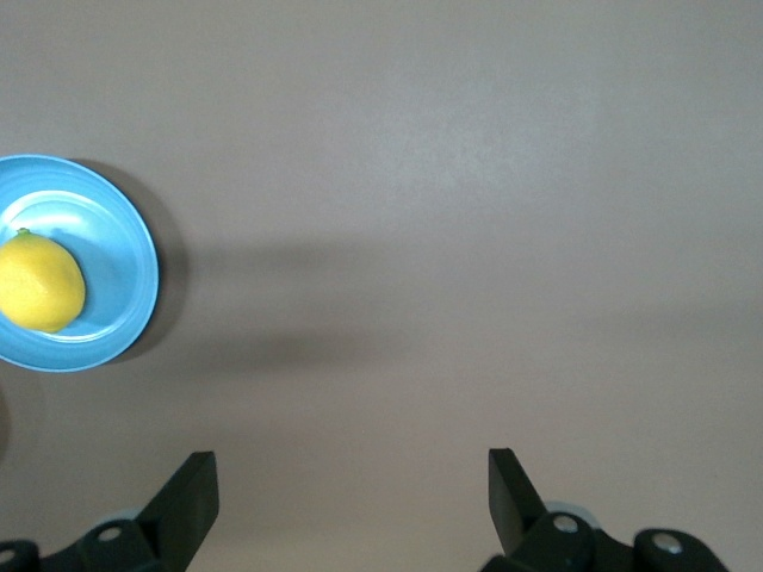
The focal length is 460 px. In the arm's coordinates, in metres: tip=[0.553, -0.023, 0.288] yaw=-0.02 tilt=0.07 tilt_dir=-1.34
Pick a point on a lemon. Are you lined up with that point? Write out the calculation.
Lemon: at (39, 281)
Going straight down, the gripper lands at: (364, 295)
Offset right in the picture ~ -0.269 m
Offset up in the picture ~ 0.027 m
Picture right, in the arm's axes = (cos(yaw), sin(yaw)) = (cos(-0.02), sin(-0.02)) = (1.000, -0.020)
Picture up, in the arm's axes = (-sin(yaw), cos(yaw)) = (0.020, 1.000)
Move = offset right * picture right + offset up * picture up = -0.269 * (1.000, -0.020) + 0.027 * (0.020, 1.000) = (-0.268, 0.032) m
Target = tip + move = (0.553, -0.023) + (-0.268, 0.032) = (0.285, 0.009) m
Distance to move = sqrt((-0.268)**2 + 0.032**2) = 0.270 m
Lined up (within 0.02 m)? 0.270 >= 0.02, so no
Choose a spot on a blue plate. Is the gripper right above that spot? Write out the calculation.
Blue plate: at (119, 246)
Going straight down, the gripper lands at: (364, 295)
Offset right in the picture ~ -0.227 m
Offset up in the picture ~ 0.051 m
Picture right, in the arm's axes = (cos(yaw), sin(yaw)) = (cos(-0.02), sin(-0.02)) = (1.000, -0.020)
Picture up, in the arm's axes = (-sin(yaw), cos(yaw)) = (0.020, 1.000)
Move = offset right * picture right + offset up * picture up = -0.227 * (1.000, -0.020) + 0.051 * (0.020, 1.000) = (-0.226, 0.056) m
Target = tip + move = (0.553, -0.023) + (-0.226, 0.056) = (0.327, 0.033) m
Distance to move = sqrt((-0.226)**2 + 0.056**2) = 0.233 m
Lined up (within 0.02 m)? 0.233 >= 0.02, so no
